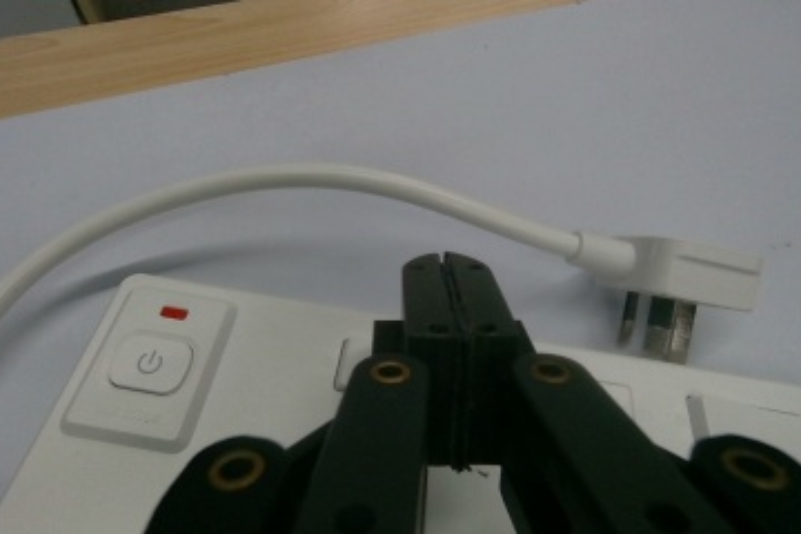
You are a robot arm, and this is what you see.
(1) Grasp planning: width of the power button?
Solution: approximately 1.8 centimetres
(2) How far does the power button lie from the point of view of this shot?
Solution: approximately 11.4 centimetres
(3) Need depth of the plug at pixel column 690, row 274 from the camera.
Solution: approximately 13.2 centimetres
